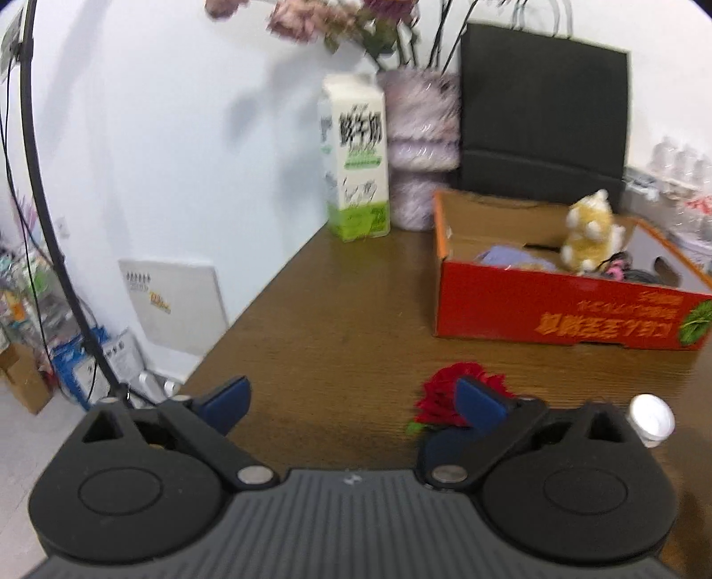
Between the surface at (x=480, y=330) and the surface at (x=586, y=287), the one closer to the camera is the surface at (x=586, y=287).
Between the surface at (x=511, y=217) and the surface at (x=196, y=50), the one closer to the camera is the surface at (x=511, y=217).
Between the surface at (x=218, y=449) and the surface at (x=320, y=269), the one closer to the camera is the surface at (x=218, y=449).
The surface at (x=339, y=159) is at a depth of 40 cm.
